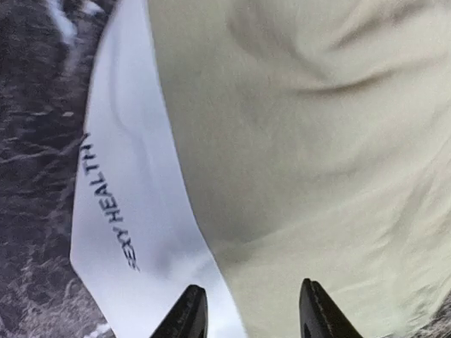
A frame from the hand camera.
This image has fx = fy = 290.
Prompt: Would panning the wrist camera slightly right bring the underwear at x=340, y=132 nearer the image centre?
Response: yes

Prompt: After a 90-degree counterclockwise rotation of the image, is the waistband at x=126, y=182 positioned above or below the underwear at x=340, y=132?
Response: below

